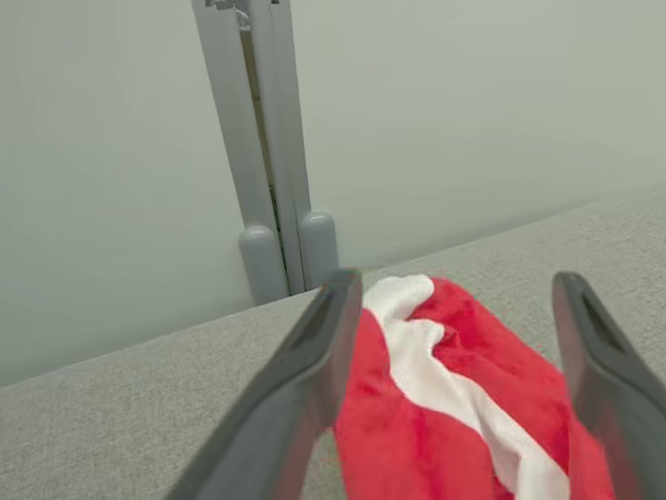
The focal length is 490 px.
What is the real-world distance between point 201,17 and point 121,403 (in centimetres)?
33.6

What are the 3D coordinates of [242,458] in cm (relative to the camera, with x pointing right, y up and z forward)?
(-1.2, -2.8, 6.9)

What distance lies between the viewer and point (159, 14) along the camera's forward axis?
442mm

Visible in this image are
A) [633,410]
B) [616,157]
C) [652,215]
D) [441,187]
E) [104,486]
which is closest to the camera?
[633,410]

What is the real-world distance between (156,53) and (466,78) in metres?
0.32

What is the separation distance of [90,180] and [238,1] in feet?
0.70

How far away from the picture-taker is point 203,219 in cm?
56.5

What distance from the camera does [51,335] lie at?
0.59m

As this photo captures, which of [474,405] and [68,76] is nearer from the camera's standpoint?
[474,405]

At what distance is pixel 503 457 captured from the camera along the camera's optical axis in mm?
164

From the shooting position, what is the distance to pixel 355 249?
0.66m

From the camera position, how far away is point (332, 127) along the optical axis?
54.7cm

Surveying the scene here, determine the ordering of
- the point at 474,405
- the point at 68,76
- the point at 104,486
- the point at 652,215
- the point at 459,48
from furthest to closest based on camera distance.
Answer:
the point at 459,48, the point at 68,76, the point at 652,215, the point at 104,486, the point at 474,405

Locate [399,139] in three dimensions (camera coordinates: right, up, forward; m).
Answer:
(0.080, 0.132, 0.580)

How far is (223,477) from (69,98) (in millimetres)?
468

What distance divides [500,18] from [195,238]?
0.42 meters

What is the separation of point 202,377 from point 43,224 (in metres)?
0.34

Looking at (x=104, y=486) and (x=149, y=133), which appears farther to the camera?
(x=149, y=133)

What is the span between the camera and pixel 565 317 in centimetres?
8.9

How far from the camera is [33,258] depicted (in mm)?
534

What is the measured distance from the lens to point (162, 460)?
22.4cm

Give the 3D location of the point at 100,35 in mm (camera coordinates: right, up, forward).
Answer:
(-182, 172, 439)

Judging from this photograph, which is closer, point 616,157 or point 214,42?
point 214,42
